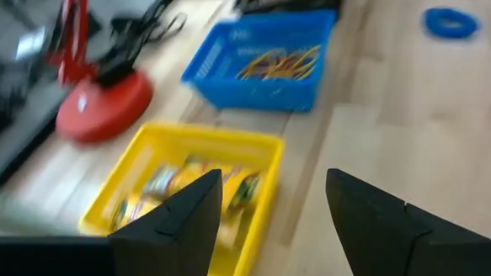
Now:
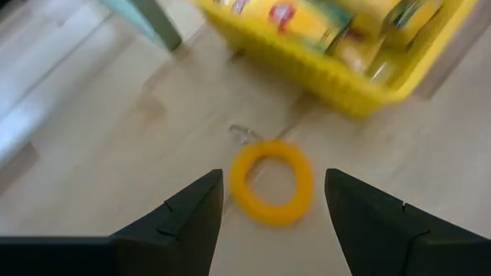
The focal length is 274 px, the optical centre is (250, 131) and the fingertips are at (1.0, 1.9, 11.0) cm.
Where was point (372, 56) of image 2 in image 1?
[236, 228]
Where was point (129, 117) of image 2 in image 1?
out of view
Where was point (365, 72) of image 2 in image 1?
[235, 242]
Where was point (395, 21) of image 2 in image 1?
[243, 197]
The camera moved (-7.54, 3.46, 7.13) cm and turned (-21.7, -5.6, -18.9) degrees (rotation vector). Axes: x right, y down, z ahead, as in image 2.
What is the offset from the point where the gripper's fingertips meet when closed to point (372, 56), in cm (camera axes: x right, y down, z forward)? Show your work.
In image 1: (236, 228)
Lens distortion: small
With the camera's turn undone = (236, 228) rotated by (21.7, 5.6, 18.9) degrees = (250, 117)
Disparity in x = 250 - 372 = -122 px
Pixels from centre = 250 - 250 = 0 px
Depth = (focal length * move right - pixels from centre * move ahead) / disparity = (274 * (-7.54) - 0 * 7.13) / (-122) = (-2065.96 - 0) / (-122) = -2065.96 / (-122) = 16.9 cm
Right of the camera = (x - centre x) * depth / focal length = (372 - 250) * 16.9 / 274 = 7.5 cm
Down from the camera = (y - centre y) * depth / focal length = (56 - 131) * 16.9 / 274 = -4.6 cm
From the fingertips = (right, down, depth) - fingertips = (7.5, -4.6, 16.9) - (1.0, 1.9, 11.0) = (6.5, -6.5, 5.9) cm
Between the fingers? no
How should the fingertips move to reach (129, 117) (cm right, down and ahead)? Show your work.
In image 1: out of view, so can't triangulate
Estimated depth ≈ 21.3 cm
Right of the camera = (x - centre x) * depth / focal length = (129 - 250) * 21.3 / 274 = -9.4 cm
Down from the camera = (y - centre y) * depth / focal length = (117 - 131) * 21.3 / 274 = -1.1 cm
From the fingertips = (right, down, depth) - fingertips = (-9.4, -1.1, 21.3) - (1.0, 1.9, 11.0) = (-10.4, -3.0, 10.3) cm
Between the fingers? no
